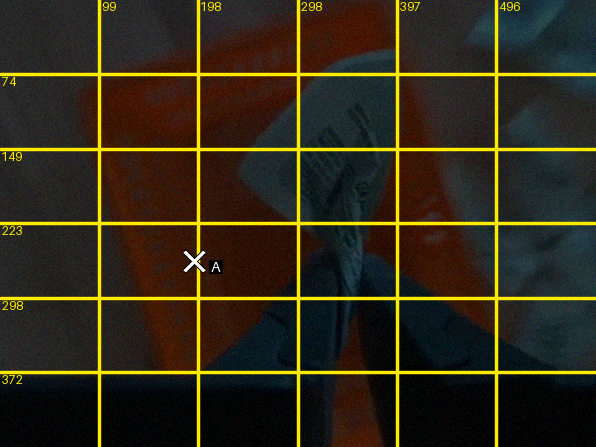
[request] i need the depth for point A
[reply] Point A sits about 20.8 cm away.
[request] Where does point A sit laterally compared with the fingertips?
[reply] Estimate: 5.8 cm to the left.
